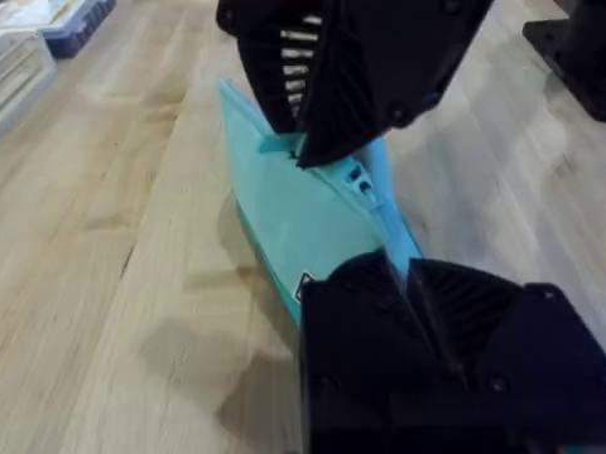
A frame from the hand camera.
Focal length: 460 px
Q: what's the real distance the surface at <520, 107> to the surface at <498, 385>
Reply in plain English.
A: The distance of the surface at <520, 107> from the surface at <498, 385> is about 0.40 meters.
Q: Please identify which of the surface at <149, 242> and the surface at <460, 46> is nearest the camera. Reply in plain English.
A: Of the surface at <149, 242> and the surface at <460, 46>, nearest the camera position is the surface at <460, 46>.
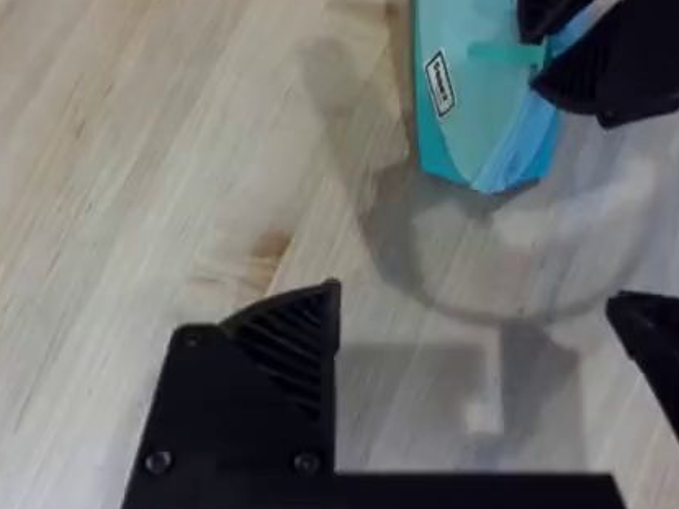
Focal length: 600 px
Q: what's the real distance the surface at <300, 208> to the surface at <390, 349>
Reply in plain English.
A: The distance of the surface at <300, 208> from the surface at <390, 349> is about 0.10 meters.
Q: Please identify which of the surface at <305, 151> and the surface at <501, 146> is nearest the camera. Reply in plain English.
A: Of the surface at <305, 151> and the surface at <501, 146>, nearest the camera position is the surface at <501, 146>.
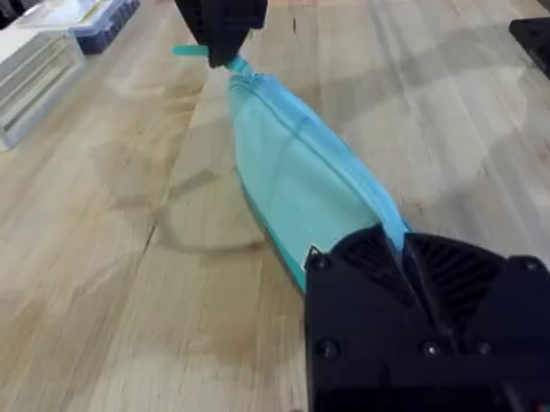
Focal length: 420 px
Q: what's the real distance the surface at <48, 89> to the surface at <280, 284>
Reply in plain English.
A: The distance of the surface at <48, 89> from the surface at <280, 284> is about 0.40 meters.
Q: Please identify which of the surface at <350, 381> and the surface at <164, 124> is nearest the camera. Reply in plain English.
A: Of the surface at <350, 381> and the surface at <164, 124>, nearest the camera position is the surface at <350, 381>.
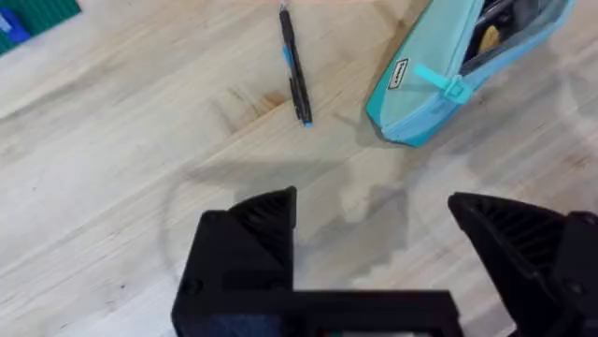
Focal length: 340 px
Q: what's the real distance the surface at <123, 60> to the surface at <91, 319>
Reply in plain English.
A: The distance of the surface at <123, 60> from the surface at <91, 319> is about 0.27 meters.
